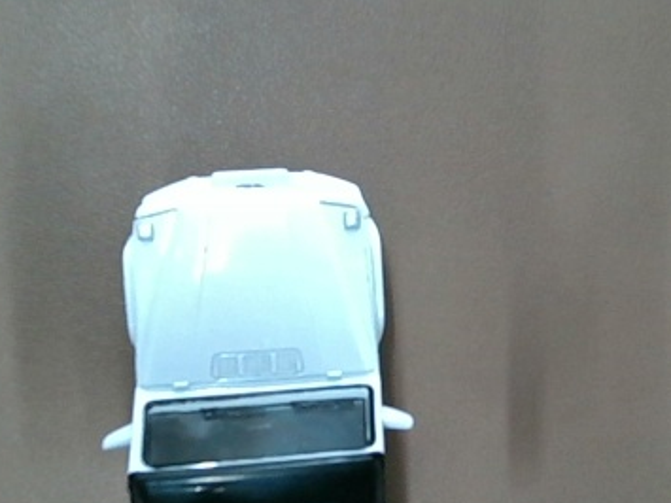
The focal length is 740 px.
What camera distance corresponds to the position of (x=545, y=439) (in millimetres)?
175

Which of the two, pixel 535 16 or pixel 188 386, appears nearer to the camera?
pixel 188 386

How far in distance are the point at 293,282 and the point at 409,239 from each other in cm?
4.3

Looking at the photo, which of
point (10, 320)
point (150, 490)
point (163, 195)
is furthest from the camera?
point (10, 320)

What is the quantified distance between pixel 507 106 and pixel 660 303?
0.200 ft

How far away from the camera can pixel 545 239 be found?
173 millimetres

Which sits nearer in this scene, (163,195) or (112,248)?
(163,195)

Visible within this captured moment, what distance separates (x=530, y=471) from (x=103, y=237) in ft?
0.379

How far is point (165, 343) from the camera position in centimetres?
13.5

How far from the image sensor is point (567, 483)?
0.576 ft

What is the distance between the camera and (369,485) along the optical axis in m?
0.123

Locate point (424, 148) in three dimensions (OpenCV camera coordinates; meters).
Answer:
(0.021, -0.024, 0.171)

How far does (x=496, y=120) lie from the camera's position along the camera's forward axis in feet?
0.564

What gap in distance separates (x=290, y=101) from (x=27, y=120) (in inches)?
2.29

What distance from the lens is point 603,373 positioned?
17.5 centimetres

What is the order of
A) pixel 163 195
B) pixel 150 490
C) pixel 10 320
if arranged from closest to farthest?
pixel 150 490, pixel 163 195, pixel 10 320

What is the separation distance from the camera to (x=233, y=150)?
0.169 metres

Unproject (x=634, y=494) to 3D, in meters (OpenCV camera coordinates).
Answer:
(0.075, 0.061, 0.176)

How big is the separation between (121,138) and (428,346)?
0.278 ft

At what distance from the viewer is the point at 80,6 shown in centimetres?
16.7

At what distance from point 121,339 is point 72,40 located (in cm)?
6.7

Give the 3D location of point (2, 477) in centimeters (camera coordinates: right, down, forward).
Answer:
(-7.7, 5.2, 16.9)

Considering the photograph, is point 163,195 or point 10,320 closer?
point 163,195
